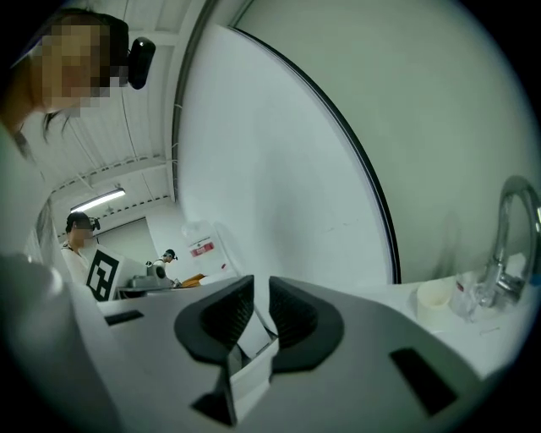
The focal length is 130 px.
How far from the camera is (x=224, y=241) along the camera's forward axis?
101.5 cm

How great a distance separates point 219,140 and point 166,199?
338.1 cm

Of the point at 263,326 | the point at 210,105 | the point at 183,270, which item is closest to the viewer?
the point at 210,105

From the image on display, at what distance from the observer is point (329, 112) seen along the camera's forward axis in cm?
23.9

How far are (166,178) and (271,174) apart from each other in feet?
9.438

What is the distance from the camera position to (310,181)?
1.103 feet

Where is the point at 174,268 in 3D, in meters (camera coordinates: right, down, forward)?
(-2.366, 1.354, 2.634)

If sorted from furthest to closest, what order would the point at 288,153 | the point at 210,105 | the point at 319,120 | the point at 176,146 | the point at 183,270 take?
the point at 183,270 → the point at 176,146 → the point at 210,105 → the point at 288,153 → the point at 319,120

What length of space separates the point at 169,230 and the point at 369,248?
12.457 ft

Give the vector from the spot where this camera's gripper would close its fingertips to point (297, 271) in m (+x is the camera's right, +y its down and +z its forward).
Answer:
(0.119, 0.174, 0.374)

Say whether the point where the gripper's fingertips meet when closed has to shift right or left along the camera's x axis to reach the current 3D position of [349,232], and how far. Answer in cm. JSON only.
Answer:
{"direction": "right", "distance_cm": 21.3}

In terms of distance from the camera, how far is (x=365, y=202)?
0.248 meters

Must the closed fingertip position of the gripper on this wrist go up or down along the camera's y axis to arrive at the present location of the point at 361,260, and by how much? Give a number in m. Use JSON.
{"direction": "down", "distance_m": 0.070}

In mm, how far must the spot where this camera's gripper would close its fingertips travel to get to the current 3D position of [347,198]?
274

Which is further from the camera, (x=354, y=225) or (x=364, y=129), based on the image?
(x=354, y=225)

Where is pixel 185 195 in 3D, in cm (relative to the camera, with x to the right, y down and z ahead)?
(-138.1, -31.0, 188.6)

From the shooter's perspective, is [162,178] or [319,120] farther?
[162,178]

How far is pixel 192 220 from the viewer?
1.982 metres

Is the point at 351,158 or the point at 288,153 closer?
the point at 351,158

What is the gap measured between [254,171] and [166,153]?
6.231ft

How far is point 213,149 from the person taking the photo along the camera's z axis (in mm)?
696

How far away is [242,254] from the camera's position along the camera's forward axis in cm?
82.8

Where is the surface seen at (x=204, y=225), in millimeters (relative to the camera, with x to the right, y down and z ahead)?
(-530, 90, 991)

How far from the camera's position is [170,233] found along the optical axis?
278.5cm

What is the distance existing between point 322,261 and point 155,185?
3337mm

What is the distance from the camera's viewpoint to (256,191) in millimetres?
519

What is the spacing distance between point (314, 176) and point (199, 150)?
0.950 meters
